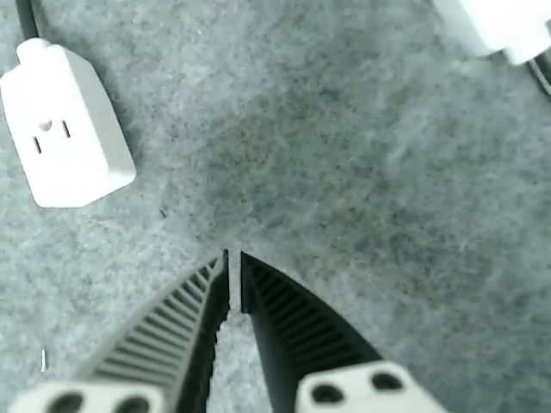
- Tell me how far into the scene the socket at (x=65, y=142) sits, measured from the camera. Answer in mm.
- 124mm.
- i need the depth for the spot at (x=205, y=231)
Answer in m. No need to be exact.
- 0.14m.
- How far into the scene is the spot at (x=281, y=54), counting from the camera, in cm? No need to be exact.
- 13cm.
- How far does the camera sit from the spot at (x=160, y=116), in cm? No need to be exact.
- 14cm.
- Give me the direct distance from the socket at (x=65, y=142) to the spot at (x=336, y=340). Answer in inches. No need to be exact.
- 4in.
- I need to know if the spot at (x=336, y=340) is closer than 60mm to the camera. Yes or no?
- No.
